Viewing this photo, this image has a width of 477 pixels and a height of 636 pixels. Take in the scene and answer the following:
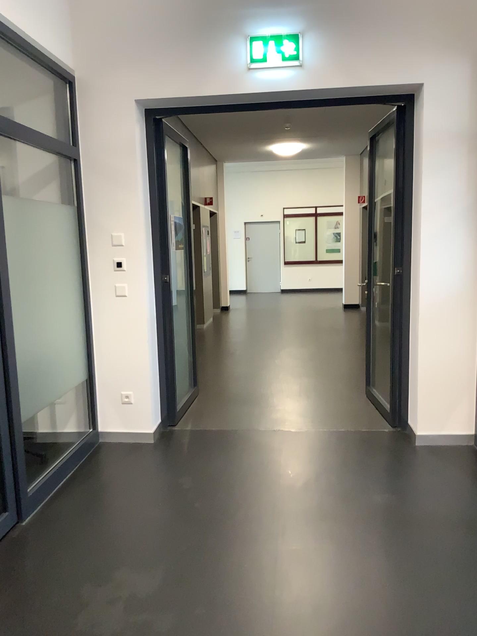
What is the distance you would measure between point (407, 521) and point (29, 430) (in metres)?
2.71

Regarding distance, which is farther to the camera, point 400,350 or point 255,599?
point 400,350

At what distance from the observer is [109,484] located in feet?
10.7

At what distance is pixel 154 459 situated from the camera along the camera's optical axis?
3.62 meters

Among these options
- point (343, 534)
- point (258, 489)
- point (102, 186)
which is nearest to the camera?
point (343, 534)

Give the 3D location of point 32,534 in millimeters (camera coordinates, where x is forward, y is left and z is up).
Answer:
(2717, 1061, -1116)

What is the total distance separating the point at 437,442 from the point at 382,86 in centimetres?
245

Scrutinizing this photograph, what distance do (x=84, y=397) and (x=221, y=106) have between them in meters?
2.34

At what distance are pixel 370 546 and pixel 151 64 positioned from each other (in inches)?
127

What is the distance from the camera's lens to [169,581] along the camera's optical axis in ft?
7.64

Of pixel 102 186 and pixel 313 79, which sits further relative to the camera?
pixel 102 186

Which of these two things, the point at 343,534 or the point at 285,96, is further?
the point at 285,96

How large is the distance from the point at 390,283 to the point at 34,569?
3.05 metres

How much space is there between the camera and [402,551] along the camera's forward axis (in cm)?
250

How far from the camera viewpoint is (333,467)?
343cm

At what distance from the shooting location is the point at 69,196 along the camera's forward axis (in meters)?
3.76

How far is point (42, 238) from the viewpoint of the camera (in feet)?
12.3

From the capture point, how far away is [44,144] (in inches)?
124

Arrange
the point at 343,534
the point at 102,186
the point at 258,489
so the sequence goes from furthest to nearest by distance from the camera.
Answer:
1. the point at 102,186
2. the point at 258,489
3. the point at 343,534

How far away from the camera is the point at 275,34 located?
136 inches

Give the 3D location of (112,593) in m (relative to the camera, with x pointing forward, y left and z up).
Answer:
(2.26, 0.54, -1.18)

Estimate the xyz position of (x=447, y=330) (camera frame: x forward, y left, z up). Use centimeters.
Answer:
(360, -141, -10)

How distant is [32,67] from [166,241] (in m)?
1.48
